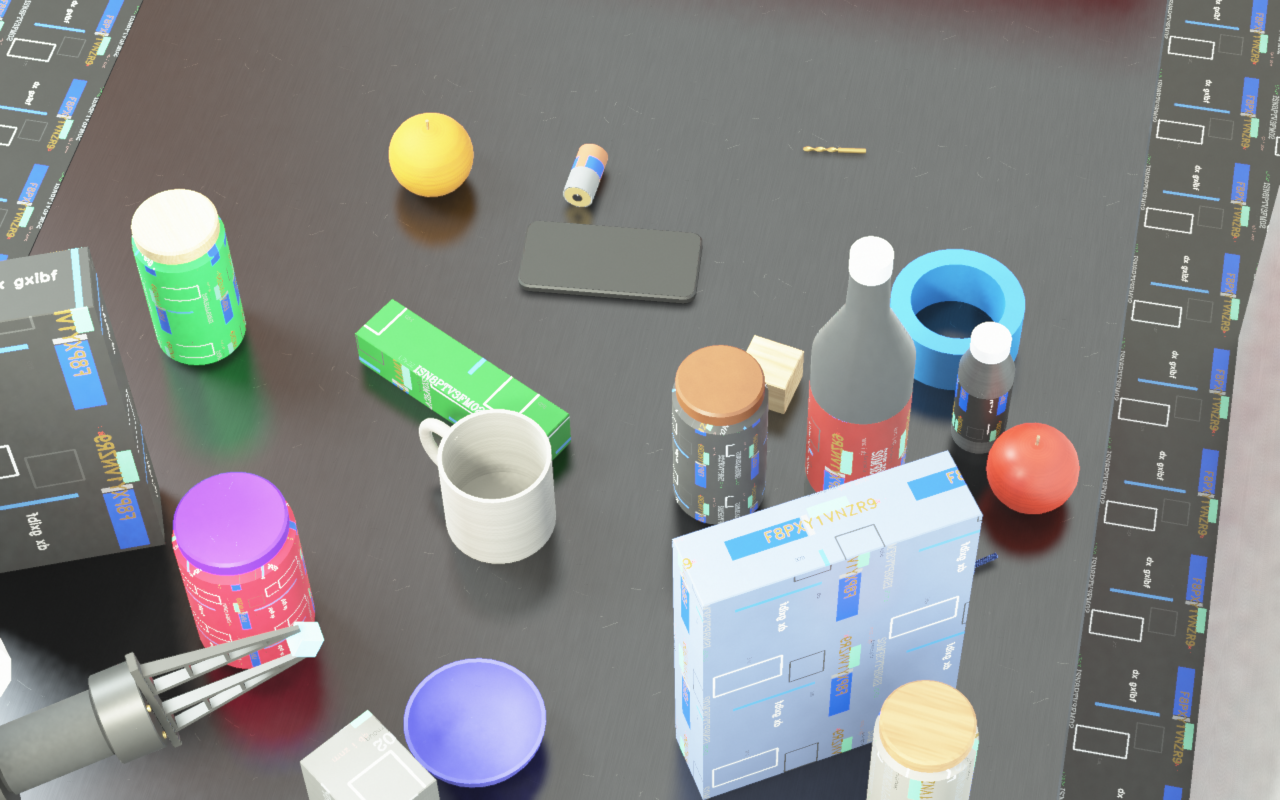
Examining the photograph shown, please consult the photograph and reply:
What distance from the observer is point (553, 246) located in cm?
223.4

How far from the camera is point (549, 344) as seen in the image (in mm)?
2184

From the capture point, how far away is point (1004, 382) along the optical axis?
6.706 ft

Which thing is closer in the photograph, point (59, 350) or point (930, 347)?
point (59, 350)

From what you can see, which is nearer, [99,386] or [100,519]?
[99,386]

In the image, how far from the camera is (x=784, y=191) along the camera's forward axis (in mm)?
2276

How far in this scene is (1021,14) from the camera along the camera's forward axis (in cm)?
239.2

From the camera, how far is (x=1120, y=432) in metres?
3.234

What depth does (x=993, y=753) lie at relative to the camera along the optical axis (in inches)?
77.00

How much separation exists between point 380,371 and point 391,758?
430 millimetres

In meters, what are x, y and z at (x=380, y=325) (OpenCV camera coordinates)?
(-0.209, -0.060, 2.150)

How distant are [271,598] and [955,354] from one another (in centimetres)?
57.4

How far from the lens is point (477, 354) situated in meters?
2.132

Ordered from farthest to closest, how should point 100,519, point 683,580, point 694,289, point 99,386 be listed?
point 694,289 → point 100,519 → point 99,386 → point 683,580

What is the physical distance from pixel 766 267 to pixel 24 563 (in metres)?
0.649

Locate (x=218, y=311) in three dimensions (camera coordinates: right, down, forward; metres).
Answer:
(-0.336, -0.071, 2.131)

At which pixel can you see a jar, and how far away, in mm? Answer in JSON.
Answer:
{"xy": [923, 744], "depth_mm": 1808}

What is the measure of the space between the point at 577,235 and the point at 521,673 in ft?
1.439
